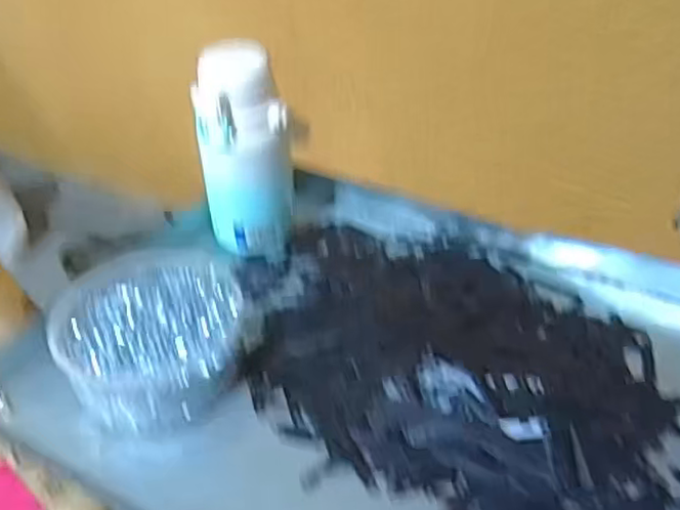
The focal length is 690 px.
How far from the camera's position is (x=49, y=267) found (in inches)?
84.95

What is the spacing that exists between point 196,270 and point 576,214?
104.6 centimetres

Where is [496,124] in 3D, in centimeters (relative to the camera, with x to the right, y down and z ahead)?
(33.6, -28.1, 146.9)

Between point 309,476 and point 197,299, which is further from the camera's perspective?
point 197,299

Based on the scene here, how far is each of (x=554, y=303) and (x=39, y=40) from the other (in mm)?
2122

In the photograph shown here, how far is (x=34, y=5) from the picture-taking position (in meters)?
2.171

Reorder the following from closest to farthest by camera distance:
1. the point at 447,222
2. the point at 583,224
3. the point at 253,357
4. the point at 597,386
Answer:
the point at 597,386, the point at 253,357, the point at 447,222, the point at 583,224

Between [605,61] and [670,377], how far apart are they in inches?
35.64

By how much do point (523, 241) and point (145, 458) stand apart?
0.404 m

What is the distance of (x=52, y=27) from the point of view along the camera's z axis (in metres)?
2.190

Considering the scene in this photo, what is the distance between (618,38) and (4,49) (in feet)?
6.530

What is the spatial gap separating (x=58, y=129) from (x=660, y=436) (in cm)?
230.5

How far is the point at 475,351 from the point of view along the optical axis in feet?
1.804

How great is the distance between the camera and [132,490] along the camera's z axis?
0.498 m

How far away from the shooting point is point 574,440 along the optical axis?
492 mm

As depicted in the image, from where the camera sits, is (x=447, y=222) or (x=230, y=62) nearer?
(x=230, y=62)

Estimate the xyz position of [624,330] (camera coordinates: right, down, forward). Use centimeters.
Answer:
(25.2, 6.7, 60.1)

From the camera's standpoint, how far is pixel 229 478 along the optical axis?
0.504m

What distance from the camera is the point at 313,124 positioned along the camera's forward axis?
5.546 ft

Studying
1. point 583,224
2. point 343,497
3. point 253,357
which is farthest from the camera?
point 583,224

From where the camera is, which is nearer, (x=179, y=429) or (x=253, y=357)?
(x=179, y=429)

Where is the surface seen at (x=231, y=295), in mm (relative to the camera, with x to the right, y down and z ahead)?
(-91, 34, 584)

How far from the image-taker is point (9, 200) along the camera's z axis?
6.953 feet
